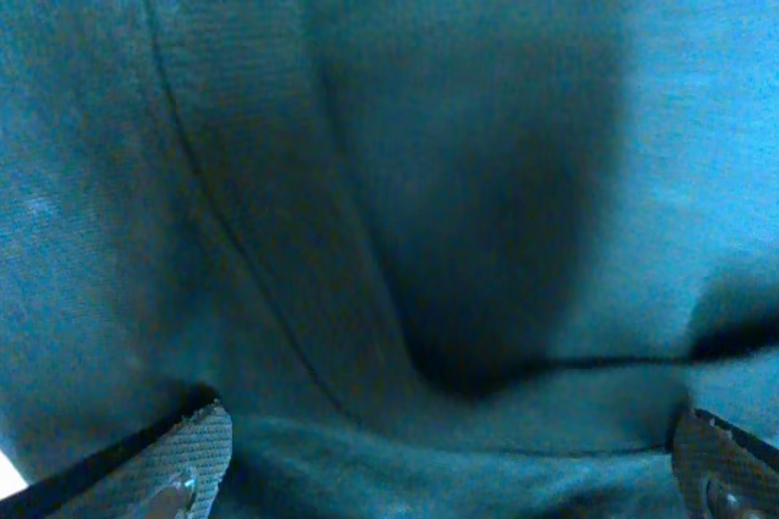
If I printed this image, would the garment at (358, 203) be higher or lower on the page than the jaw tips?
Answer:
Higher
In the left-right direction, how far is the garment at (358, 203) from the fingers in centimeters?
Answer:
Left 1.7 cm
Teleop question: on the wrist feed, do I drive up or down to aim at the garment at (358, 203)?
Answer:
Up
